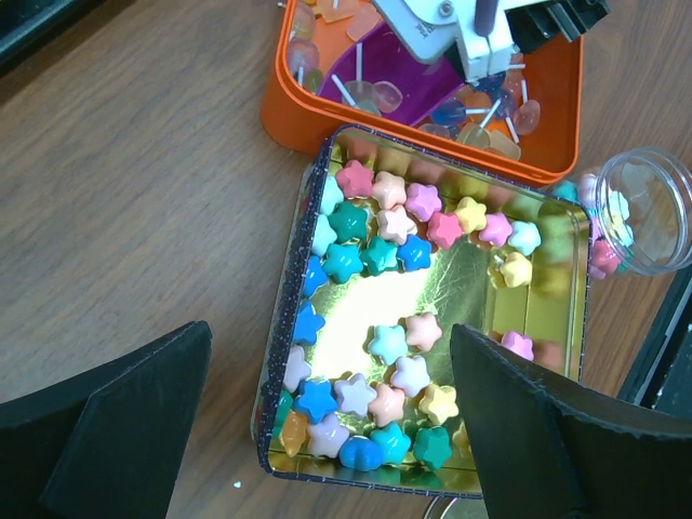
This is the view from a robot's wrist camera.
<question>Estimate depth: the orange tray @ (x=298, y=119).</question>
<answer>0.219 m</answer>
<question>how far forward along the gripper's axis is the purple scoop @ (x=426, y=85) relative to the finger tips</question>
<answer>0.168 m</answer>
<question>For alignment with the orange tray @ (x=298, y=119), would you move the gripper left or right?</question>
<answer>Left</answer>
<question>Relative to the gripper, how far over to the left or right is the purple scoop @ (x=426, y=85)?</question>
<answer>Right 0.054 m</answer>
